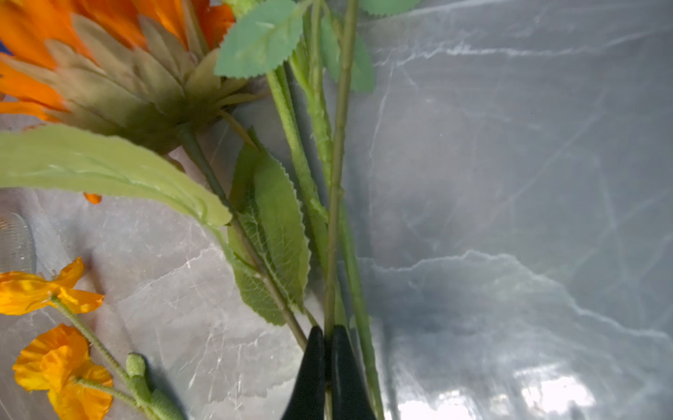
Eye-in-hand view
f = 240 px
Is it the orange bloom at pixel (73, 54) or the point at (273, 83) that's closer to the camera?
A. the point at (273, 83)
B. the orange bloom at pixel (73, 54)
B
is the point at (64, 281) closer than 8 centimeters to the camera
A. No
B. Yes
A
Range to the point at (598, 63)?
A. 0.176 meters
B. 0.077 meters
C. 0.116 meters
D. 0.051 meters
B
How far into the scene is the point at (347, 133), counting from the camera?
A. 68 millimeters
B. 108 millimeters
B
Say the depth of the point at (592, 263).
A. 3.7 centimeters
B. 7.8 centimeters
B
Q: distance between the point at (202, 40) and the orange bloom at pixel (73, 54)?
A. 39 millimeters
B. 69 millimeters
A
